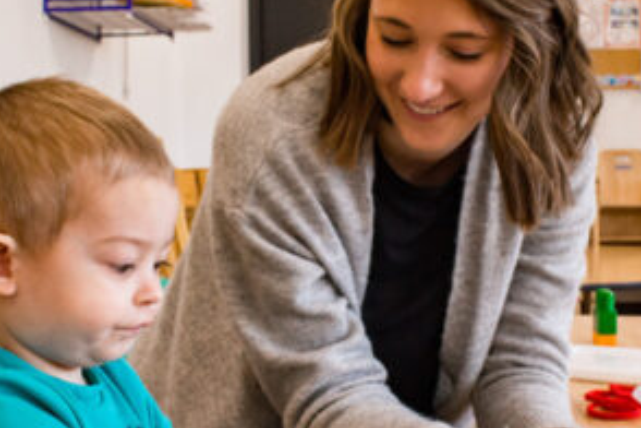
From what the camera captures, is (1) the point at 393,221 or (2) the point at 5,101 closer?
(2) the point at 5,101

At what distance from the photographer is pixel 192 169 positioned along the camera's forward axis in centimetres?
519

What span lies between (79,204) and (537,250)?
59 cm

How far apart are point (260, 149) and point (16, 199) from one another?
0.35 meters

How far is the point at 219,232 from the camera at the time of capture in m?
1.04

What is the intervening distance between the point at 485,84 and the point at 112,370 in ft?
1.55

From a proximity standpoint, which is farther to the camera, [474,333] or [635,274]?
[635,274]

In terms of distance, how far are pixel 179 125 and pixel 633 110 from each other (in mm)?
2658

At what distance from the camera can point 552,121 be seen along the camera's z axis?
3.50 feet

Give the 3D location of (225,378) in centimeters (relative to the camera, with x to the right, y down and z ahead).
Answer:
(-10, 19, 107)

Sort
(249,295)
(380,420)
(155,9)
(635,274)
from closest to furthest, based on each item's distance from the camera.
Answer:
(380,420) → (249,295) → (635,274) → (155,9)

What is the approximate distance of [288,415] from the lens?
3.13ft

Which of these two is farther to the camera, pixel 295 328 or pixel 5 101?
pixel 295 328

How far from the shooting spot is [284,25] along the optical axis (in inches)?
226

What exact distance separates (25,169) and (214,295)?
0.41 metres

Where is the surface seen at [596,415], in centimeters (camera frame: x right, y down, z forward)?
(32, 23, 104)

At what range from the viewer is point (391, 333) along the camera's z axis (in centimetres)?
114

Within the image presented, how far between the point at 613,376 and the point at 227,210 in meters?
0.55

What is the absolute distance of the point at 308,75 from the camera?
1.07 metres

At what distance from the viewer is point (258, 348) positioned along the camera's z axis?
98 cm

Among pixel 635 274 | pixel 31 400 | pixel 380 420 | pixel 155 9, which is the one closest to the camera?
pixel 31 400

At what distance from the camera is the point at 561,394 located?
98cm

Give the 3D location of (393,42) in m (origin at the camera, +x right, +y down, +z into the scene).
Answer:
(0.08, -0.18, 0.97)
